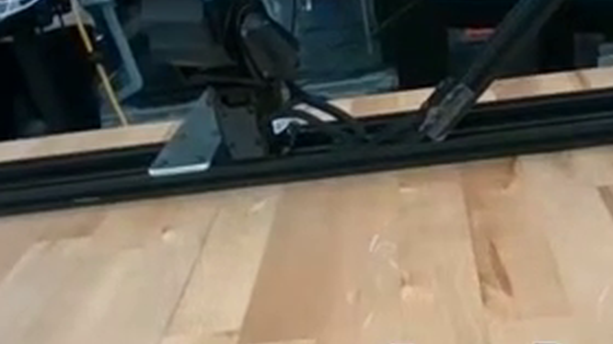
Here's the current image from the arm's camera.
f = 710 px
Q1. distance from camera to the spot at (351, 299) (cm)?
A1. 42.4

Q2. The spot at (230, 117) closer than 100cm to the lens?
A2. Yes

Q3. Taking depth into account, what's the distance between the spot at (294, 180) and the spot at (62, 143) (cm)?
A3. 27.2

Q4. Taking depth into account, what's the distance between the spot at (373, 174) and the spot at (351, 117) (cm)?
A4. 7.5

